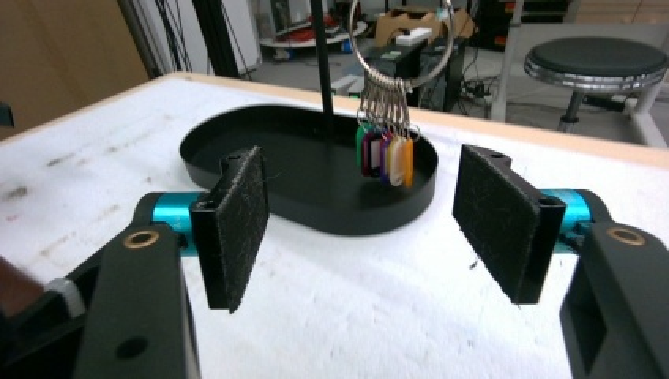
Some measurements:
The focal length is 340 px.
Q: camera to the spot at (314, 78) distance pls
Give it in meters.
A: It's 2.42 m away.
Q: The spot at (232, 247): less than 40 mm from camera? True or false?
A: false
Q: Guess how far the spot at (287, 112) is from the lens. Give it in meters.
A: Somewhere near 0.45 m.
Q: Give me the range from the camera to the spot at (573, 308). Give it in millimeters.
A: It's roughly 73 mm from the lens.
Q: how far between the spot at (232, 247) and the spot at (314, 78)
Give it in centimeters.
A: Close to 247 cm.
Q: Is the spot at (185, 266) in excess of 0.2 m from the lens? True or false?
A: true
